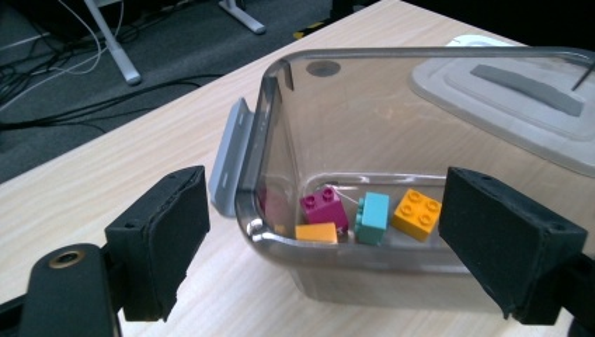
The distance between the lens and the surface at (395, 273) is thirteen centimetres.
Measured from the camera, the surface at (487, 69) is twenty-two centimetres away.
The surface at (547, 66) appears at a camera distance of twenty-one centimetres.
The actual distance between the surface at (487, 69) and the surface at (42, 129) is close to one hundred seventy centimetres.
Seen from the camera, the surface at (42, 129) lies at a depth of one hundred thirty-four centimetres.
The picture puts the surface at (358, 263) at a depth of thirteen centimetres.
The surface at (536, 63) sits twenty-one centimetres from the camera.
